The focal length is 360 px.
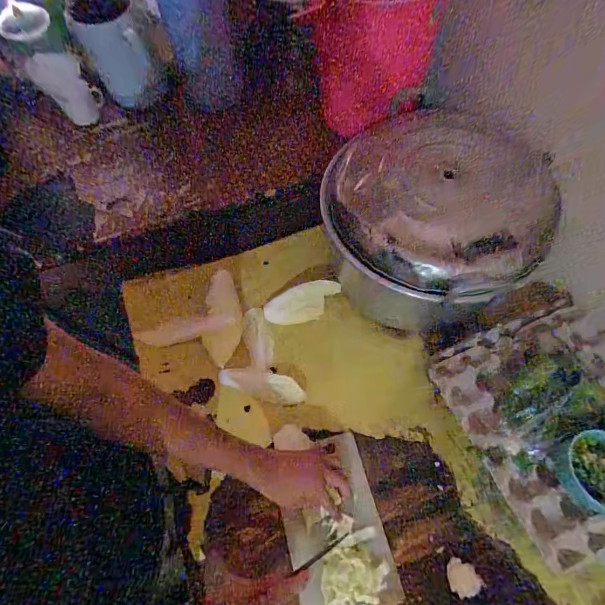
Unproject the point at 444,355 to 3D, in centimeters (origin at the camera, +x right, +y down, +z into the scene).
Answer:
(24.3, 9.1, 62.5)

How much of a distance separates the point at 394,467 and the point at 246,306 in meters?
0.402

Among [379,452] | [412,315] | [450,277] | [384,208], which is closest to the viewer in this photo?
[450,277]

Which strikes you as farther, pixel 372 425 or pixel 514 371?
pixel 372 425

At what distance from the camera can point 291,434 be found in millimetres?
630

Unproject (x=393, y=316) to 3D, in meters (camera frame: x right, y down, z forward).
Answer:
(0.177, 0.028, 0.706)

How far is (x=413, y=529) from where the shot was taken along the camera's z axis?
576 millimetres

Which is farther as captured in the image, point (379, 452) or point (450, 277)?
point (379, 452)

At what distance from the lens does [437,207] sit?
53.1 centimetres

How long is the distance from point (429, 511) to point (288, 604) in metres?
0.252

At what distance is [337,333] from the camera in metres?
0.718

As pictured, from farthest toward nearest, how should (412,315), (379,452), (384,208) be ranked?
(412,315) > (379,452) > (384,208)

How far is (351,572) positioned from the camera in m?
0.524

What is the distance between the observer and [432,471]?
0.611 metres

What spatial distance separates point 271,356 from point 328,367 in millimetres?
113

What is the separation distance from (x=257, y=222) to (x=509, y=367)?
0.505m

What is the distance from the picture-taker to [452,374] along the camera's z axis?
1.978 feet

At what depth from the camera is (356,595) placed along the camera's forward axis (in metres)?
0.514

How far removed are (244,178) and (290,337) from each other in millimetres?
308

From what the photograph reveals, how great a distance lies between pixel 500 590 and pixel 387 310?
1.479 feet

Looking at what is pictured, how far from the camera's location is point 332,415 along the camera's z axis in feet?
2.146

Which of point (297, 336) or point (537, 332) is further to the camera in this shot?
point (297, 336)

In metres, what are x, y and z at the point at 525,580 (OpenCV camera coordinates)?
(0.319, 0.398, 0.523)
